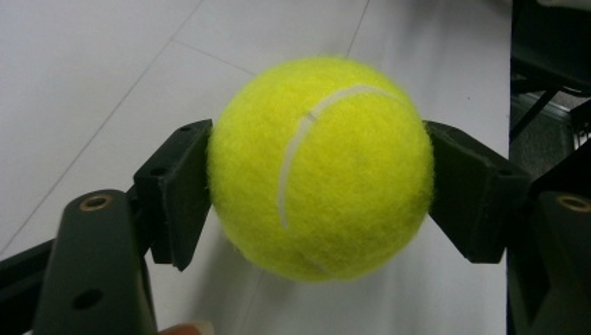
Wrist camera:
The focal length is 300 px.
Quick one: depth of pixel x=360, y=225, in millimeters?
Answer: approx. 79 mm
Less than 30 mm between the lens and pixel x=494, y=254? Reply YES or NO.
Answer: NO
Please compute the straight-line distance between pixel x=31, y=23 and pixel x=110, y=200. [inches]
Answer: approx. 5.6 in
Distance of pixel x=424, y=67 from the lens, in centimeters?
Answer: approx. 19.5 cm
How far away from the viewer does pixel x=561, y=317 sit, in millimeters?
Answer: approx. 56 mm
